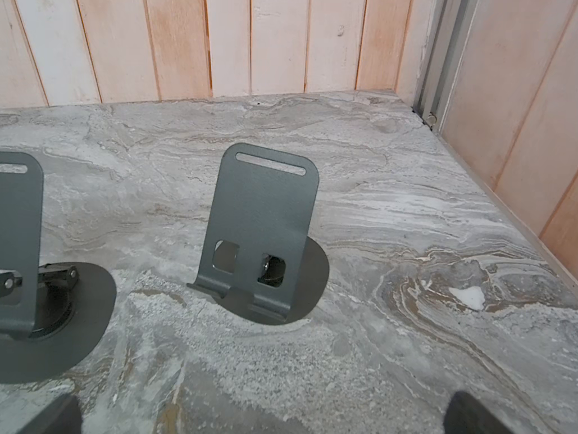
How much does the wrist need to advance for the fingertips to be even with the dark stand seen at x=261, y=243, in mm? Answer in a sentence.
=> Along the gripper's pointing direction, the dark stand seen at x=261, y=243 lies ahead of the fingertips by 119 mm.
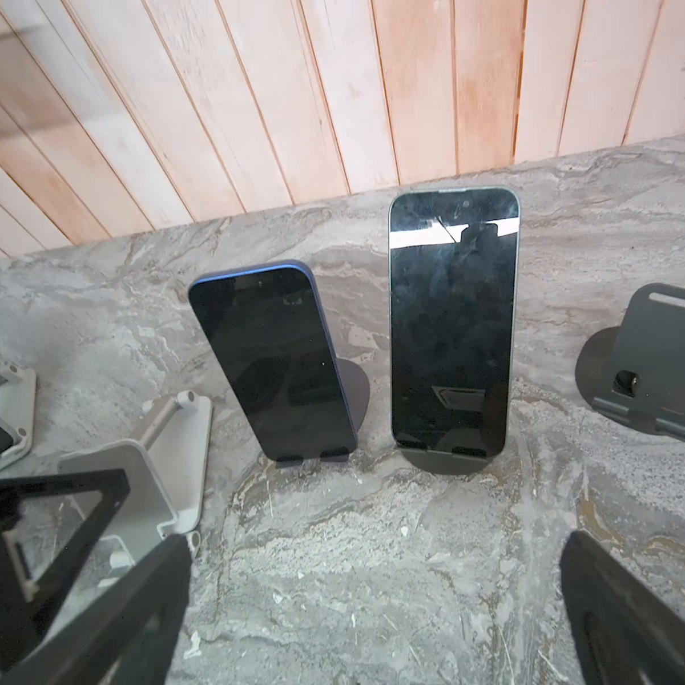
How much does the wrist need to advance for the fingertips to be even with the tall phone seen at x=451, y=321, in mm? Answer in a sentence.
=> Along the gripper's pointing direction, the tall phone seen at x=451, y=321 lies ahead of the fingertips by 139 mm.
